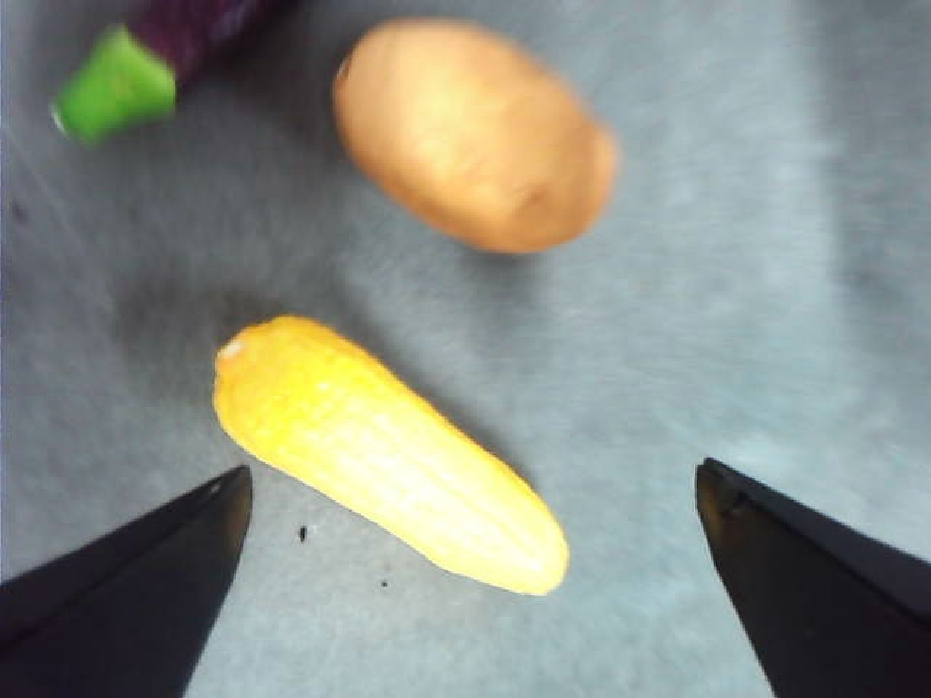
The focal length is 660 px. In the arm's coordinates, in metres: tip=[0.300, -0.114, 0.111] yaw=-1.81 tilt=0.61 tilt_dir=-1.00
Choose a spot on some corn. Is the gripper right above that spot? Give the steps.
Corn: pixel (386, 452)
Where the gripper would land: (385, 459)
Error right in the image: about 0.001 m
Error up in the image: about 0.001 m
Image right, in the arm's axes = (cos(yaw), sin(yaw)) = (cos(-1.81), sin(-1.81)) = (-0.237, -0.972)
Image up, in the arm's axes = (-sin(yaw), cos(yaw)) = (0.972, -0.237)
Move = error right * image right + error up * image up = 0.001 * (-0.237, -0.972) + 0.001 * (0.972, -0.237) = (0.001, -0.001) m
Goal = tip + move = (0.300, -0.114) + (0.001, -0.001) = (0.301, -0.115) m
Distance to move = sqrt(0.001^2 + (-0.001)^2) = 0.001 m
Lined up (within 0.02 m)? 0.001 < 0.02, so yes
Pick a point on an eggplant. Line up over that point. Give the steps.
Eggplant: pixel (144, 58)
Where the gripper would land: (385, 459)
Error right in the image: about -0.063 m
Error up in the image: about 0.108 m
Image right, in the arm's axes = (cos(yaw), sin(yaw)) = (cos(-1.81), sin(-1.81)) = (-0.237, -0.972)
Image up, in the arm's axes = (-sin(yaw), cos(yaw)) = (0.972, -0.237)
Move = error right * image right + error up * image up = -0.063 * (-0.237, -0.972) + 0.108 * (0.972, -0.237) = (0.120, 0.036) m
Goal = tip + move = (0.300, -0.114) + (0.120, 0.036) = (0.420, -0.078) m
Distance to move = sqrt(0.120^2 + 0.036^2) = 0.125 m
Lined up to begin with (within 0.02 m)? 0.125 >= 0.02, so no
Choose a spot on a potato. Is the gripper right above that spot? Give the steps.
Potato: pixel (474, 133)
Where the gripper would land: (385, 459)
Error right in the image: about 0.020 m
Error up in the image: about 0.091 m
Image right, in the arm's axes = (cos(yaw), sin(yaw)) = (cos(-1.81), sin(-1.81)) = (-0.237, -0.972)
Image up, in the arm's axes = (-sin(yaw), cos(yaw)) = (0.972, -0.237)
Move = error right * image right + error up * image up = 0.020 * (-0.237, -0.972) + 0.091 * (0.972, -0.237) = (0.084, -0.041) m
Goal = tip + move = (0.300, -0.114) + (0.084, -0.041) = (0.384, -0.155) m
Distance to move = sqrt(0.084^2 + (-0.041)^2) = 0.093 m
Lined up (within 0.02 m)? 0.093 >= 0.02, so no
